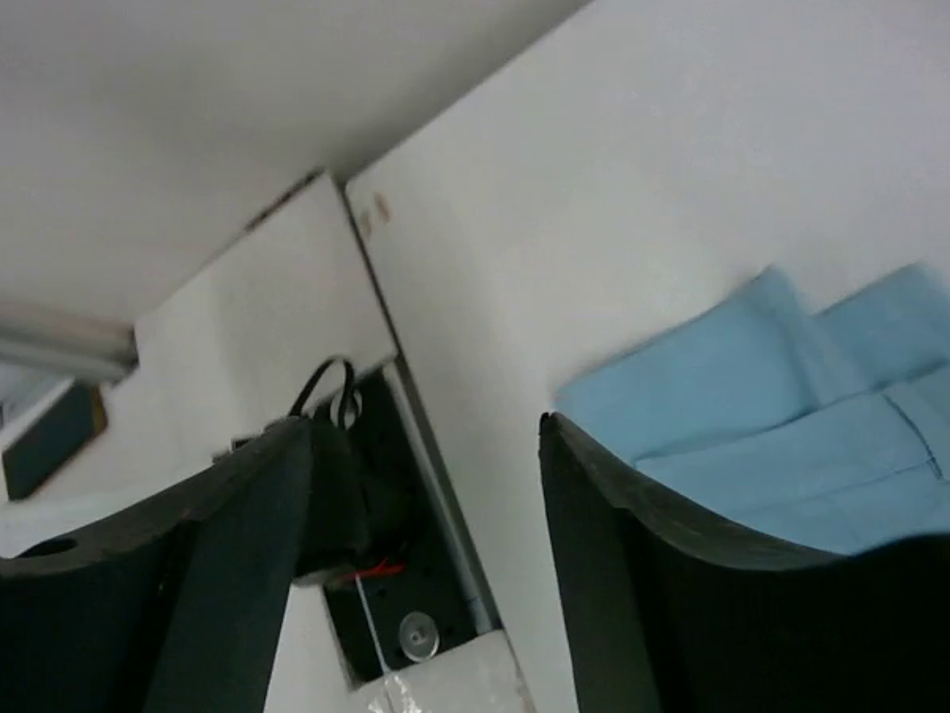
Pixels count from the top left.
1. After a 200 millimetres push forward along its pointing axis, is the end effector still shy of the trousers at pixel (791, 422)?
no
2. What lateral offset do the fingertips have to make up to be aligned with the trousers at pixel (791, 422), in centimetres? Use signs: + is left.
-19.1
